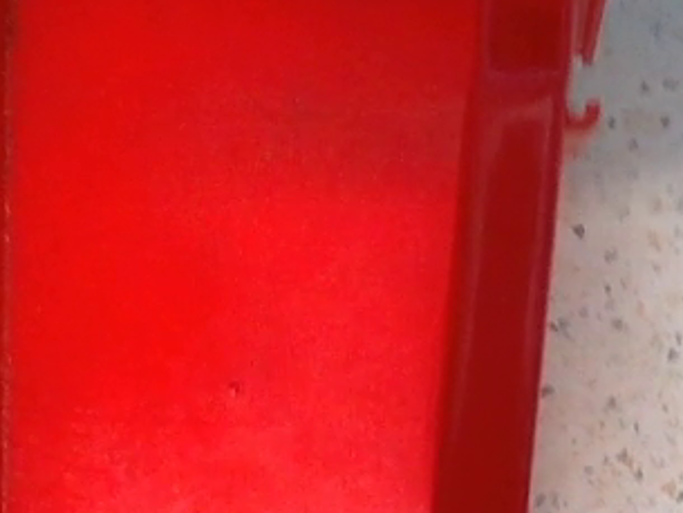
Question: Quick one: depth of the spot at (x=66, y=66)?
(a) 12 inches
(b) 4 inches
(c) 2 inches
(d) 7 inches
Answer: d

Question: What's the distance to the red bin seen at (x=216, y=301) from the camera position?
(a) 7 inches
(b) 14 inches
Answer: a

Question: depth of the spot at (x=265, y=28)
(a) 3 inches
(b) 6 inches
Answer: b

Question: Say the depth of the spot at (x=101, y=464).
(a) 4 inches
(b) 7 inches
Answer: b

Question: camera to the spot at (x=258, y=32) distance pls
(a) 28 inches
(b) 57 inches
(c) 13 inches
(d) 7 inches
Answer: d

